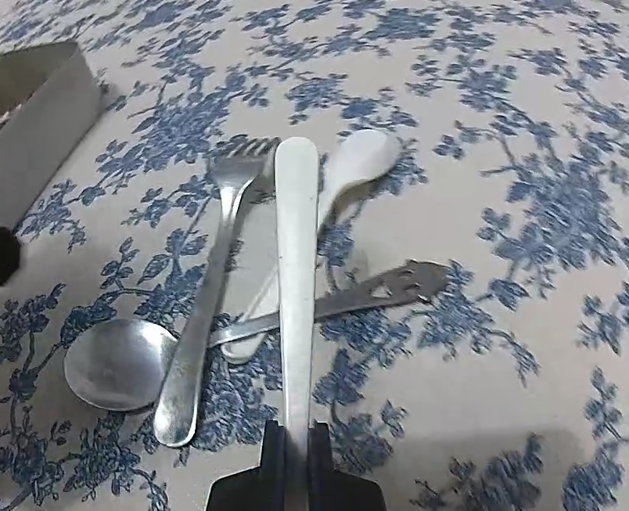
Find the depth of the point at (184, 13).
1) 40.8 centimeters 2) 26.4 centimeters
1)
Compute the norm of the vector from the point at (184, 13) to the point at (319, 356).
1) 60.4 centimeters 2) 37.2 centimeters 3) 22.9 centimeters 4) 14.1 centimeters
2)
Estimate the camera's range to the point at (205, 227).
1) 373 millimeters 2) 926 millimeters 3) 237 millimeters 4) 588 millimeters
3)
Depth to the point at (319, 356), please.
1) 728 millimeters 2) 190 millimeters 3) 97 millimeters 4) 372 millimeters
2)
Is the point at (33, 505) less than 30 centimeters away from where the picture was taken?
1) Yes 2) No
1)
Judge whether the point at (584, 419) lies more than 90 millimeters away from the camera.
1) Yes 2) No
1)
